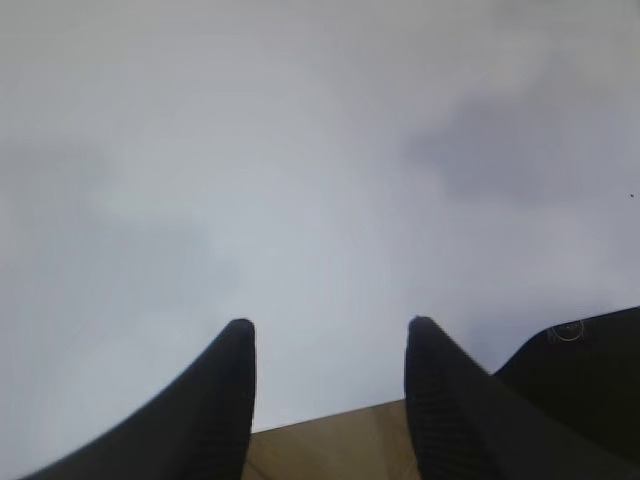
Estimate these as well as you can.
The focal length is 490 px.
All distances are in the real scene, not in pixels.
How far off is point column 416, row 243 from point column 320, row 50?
15.7 cm

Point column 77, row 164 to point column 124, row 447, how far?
35.6 cm

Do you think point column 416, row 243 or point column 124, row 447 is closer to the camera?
point column 124, row 447

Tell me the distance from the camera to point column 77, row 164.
37.8 cm

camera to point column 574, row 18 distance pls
34.2 cm

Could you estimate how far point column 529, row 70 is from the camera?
34.2 cm

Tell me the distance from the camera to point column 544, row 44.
34.3 cm

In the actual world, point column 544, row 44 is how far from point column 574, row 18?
2.7 cm

